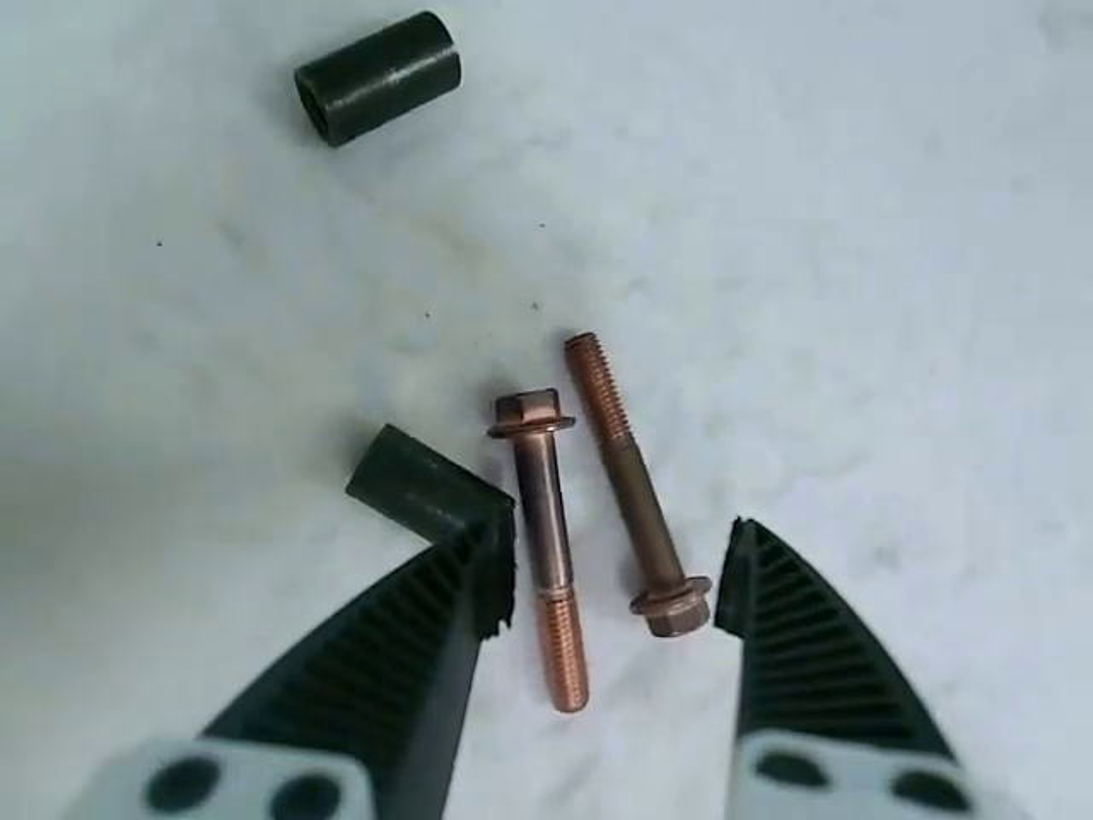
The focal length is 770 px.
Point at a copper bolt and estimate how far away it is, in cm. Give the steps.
Location: (530, 417)
Opposite edges: (529, 394), (545, 674)
Apparent span = √((545 − 529)² + (674 − 394)²) = 280 px
Physical span ≈ 6.7 cm
Distance from the camera = focal length × physical span / apparent span = 770 × 6.7 / 280 = 18.4 cm
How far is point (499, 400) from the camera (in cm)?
18.3
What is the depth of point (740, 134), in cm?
22.3
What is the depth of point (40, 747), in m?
0.16
